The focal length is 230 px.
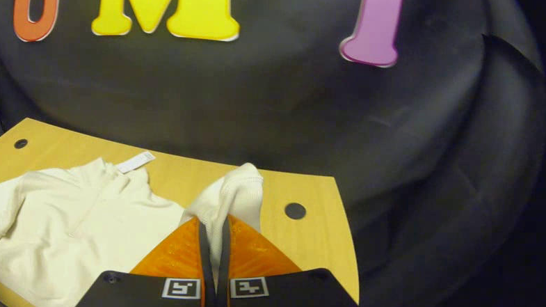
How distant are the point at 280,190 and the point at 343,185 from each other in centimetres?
24.3

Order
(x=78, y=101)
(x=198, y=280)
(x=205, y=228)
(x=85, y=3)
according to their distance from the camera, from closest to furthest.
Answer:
(x=198, y=280) < (x=205, y=228) < (x=85, y=3) < (x=78, y=101)

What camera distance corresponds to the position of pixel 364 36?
0.402 meters

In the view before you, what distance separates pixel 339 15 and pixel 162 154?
1.971ft

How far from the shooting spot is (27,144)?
0.394 metres

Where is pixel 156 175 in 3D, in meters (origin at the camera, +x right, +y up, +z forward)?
(-0.288, -0.070, 0.507)

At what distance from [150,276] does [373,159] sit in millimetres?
671

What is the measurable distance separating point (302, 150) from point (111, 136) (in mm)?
569

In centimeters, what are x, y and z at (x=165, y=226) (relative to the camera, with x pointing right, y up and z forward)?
(-20.0, -17.2, 38.5)

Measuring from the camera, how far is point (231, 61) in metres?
0.430

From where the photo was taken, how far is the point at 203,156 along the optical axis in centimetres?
61.2

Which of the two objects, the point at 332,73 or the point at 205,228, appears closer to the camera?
the point at 205,228

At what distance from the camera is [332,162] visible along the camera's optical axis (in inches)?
25.32

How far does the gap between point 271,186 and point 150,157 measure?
1.113ft

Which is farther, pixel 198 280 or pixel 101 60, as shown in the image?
pixel 101 60

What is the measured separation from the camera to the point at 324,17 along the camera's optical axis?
0.374 meters

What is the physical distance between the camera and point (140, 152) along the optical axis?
551 millimetres

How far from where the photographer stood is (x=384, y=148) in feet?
2.010

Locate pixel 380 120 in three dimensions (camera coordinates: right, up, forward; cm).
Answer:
(29.5, 8.7, 55.2)

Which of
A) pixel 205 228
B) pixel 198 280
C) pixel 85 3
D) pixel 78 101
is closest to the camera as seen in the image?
pixel 198 280

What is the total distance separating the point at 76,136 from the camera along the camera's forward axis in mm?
510

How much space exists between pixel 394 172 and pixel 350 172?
0.167 m

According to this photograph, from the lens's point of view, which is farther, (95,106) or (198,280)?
(95,106)
